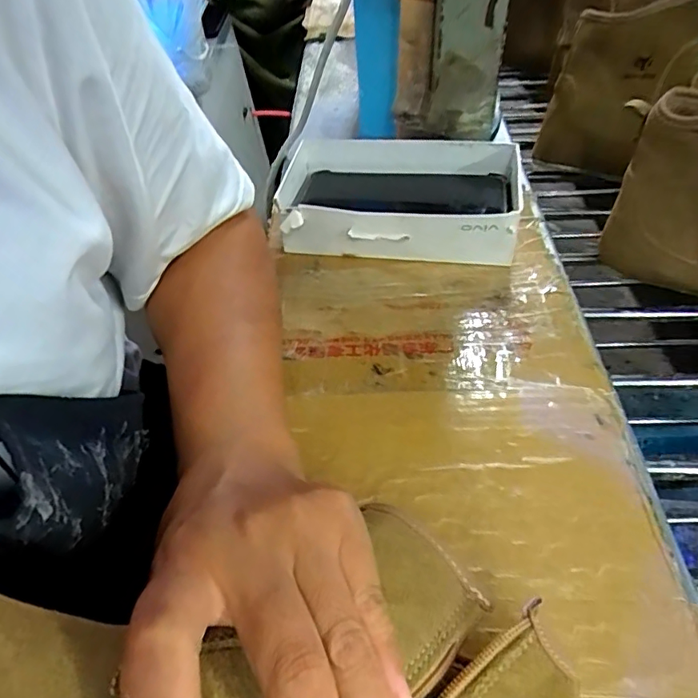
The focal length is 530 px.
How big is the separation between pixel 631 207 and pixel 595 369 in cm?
16.2

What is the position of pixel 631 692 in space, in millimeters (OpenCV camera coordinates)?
(117, 143, 220)

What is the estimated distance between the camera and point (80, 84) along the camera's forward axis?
189mm

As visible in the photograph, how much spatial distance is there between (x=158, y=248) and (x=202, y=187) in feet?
0.14

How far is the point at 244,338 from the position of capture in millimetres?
295

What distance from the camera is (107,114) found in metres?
0.21

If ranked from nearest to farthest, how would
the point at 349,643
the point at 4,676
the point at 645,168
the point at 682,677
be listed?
the point at 4,676, the point at 349,643, the point at 682,677, the point at 645,168

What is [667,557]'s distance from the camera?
0.26 m

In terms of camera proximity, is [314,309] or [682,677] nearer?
[682,677]

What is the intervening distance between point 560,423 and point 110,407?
0.24m

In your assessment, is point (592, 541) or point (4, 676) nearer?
point (4, 676)

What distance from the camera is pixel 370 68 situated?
0.50 m

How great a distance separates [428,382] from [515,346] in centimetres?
6.7

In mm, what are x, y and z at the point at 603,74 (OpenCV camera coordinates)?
(234, -253, 485)

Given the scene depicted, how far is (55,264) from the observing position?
18.7 centimetres

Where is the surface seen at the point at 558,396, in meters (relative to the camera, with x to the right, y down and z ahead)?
(0.129, 0.029, 0.325)

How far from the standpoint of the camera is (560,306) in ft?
1.25

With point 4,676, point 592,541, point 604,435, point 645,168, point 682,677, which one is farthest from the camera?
point 645,168

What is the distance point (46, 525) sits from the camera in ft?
0.58

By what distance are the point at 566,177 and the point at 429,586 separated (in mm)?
463

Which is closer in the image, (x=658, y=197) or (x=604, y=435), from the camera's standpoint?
(x=604, y=435)

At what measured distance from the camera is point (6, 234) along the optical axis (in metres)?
0.17

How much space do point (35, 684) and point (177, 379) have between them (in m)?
0.16
